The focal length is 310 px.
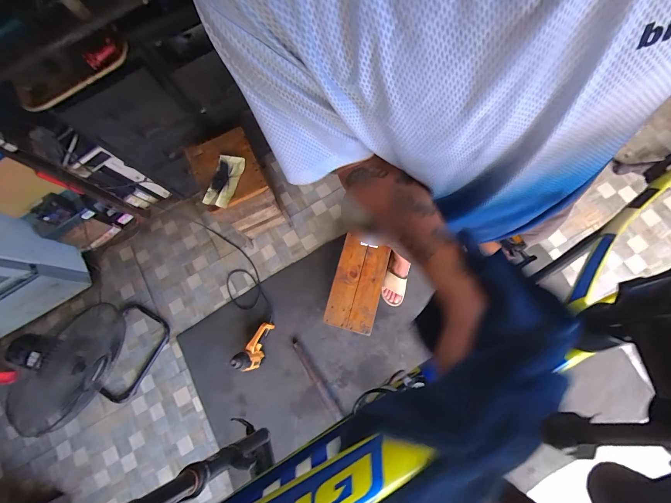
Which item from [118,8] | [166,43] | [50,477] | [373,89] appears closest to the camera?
[373,89]

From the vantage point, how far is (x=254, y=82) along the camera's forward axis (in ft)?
0.909

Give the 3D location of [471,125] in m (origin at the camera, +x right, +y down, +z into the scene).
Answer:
(0.113, -0.105, 0.254)

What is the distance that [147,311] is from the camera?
1.524 m

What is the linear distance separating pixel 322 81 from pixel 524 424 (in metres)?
0.293

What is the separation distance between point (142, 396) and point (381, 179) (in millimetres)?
1595

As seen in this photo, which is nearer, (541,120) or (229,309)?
(541,120)

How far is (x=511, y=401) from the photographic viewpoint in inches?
8.79

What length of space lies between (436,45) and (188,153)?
1.274 metres

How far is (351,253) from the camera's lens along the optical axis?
1295 mm

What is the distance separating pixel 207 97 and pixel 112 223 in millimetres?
846

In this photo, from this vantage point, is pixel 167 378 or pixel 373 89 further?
pixel 167 378

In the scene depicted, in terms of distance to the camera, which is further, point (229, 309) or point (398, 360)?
point (229, 309)

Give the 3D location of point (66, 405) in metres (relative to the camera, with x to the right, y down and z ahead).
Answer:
(-0.956, 0.549, 1.091)

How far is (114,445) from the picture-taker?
1379mm

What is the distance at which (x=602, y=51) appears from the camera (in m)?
0.199

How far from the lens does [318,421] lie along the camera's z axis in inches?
54.79

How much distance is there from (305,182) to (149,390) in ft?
4.969

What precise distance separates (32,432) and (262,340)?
79.7 cm

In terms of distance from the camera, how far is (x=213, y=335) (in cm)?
148.7

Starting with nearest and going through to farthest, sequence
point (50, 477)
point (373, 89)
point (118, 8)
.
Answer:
point (373, 89)
point (118, 8)
point (50, 477)

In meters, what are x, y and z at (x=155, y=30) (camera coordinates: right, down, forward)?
(-0.521, -0.639, 0.888)

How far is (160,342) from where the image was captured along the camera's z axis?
150.0 cm
